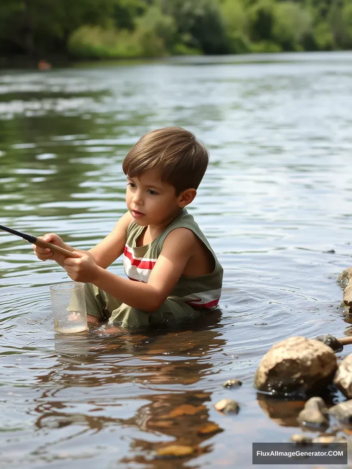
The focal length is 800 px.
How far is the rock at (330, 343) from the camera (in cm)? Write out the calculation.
Edges: (318, 335), (341, 350)
Actual size ≈ 12.5 cm
Size in the image = sqrt((341 - 318)^2 + (350 - 335)^2) = 27 px
Distance from the camera = focal length * actual size / size in the image = 800 * 12.5 / 27 = 370.4 cm
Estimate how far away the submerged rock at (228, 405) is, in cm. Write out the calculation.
Edges: (214, 406), (239, 407)
Actual size ≈ 9.5 cm
Size in the image = sqrt((239 - 214)^2 + (407 - 406)^2) = 25 px
Distance from the camera = focal length * actual size / size in the image = 800 * 9.5 / 25 = 304.0 cm
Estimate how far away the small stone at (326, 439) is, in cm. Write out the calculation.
Edges: (312, 440), (345, 439)
Actual size ≈ 10.9 cm
Size in the image = sqrt((345 - 312)^2 + (440 - 439)^2) = 33 px
Distance from the camera = focal length * actual size / size in the image = 800 * 10.9 / 33 = 264.2 cm
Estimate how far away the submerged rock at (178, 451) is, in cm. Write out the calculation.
Edges: (156, 451), (195, 450)
Actual size ≈ 13.4 cm
Size in the image = sqrt((195 - 156)^2 + (451 - 450)^2) = 39 px
Distance from the camera = focal length * actual size / size in the image = 800 * 13.4 / 39 = 274.9 cm
